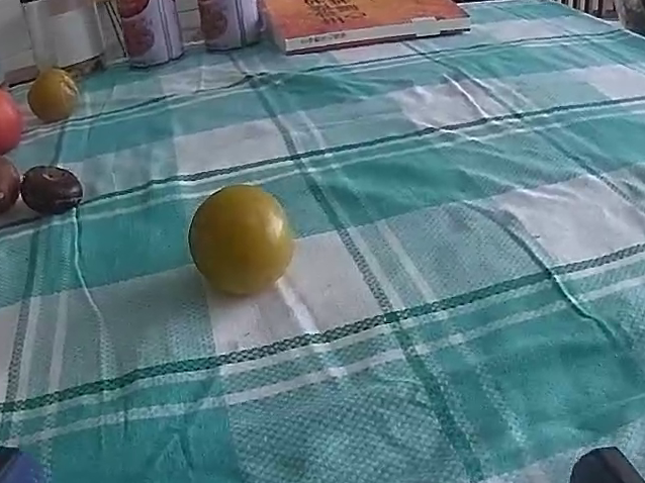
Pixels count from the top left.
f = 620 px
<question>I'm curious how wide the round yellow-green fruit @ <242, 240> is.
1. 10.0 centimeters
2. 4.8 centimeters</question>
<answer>2.</answer>
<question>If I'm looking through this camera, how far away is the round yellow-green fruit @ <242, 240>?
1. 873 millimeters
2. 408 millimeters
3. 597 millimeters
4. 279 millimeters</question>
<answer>4.</answer>
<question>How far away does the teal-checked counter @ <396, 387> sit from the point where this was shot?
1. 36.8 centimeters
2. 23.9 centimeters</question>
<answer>2.</answer>
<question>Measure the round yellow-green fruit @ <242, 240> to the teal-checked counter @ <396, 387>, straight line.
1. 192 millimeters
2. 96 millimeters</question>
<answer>2.</answer>
